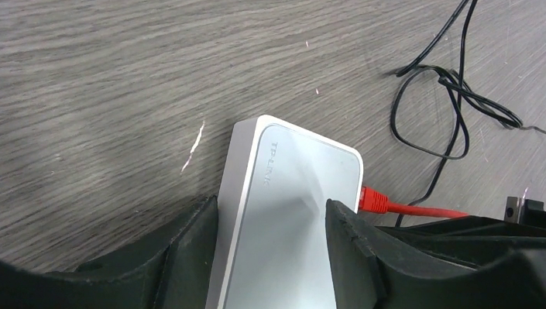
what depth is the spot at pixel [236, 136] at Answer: 15.0 cm.
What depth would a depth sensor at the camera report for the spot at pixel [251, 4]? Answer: 16.8 cm.
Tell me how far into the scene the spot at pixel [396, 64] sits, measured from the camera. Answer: 24.5 cm.
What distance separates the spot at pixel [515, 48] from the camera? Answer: 40.3 cm.
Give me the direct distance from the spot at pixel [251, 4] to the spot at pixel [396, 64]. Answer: 12.7 cm.
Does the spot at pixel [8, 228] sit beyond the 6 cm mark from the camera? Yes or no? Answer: Yes.
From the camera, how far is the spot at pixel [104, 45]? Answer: 12.7 cm.
